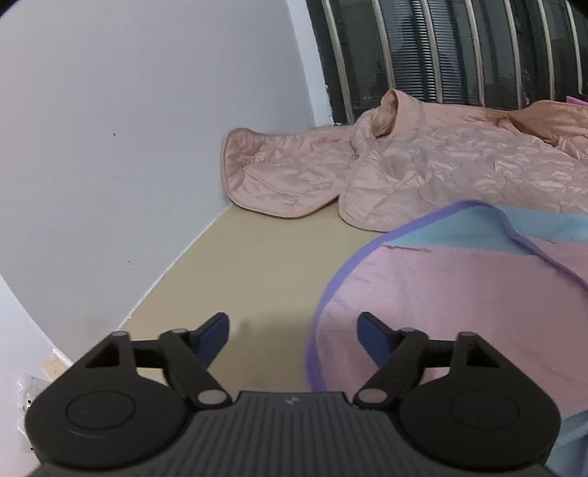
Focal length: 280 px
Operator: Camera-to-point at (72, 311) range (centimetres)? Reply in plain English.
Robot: The point at (72, 311) sits about 18.3 cm away.
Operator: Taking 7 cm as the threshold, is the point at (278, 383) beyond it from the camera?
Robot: yep
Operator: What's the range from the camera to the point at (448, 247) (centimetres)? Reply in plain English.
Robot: Estimated at 22.6 cm.
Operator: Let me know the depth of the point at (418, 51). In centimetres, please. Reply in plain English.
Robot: Depth: 57.1 cm.
